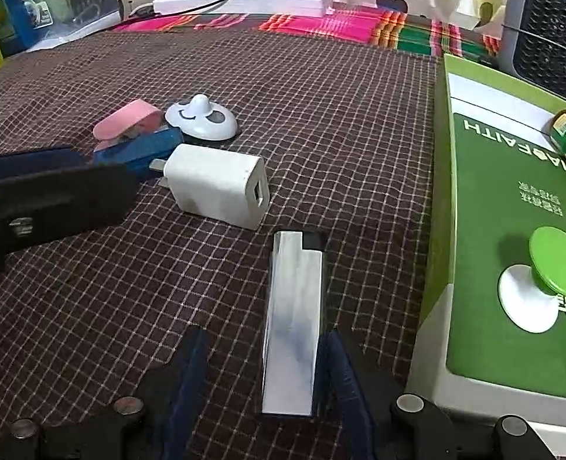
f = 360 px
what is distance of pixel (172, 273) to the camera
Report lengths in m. 0.143 m
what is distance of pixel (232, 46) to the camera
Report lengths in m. 0.312 m
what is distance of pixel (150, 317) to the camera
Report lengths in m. 0.129 m
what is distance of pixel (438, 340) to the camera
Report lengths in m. 0.089 m
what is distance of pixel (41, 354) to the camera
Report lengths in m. 0.115 m
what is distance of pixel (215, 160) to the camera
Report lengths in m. 0.141 m
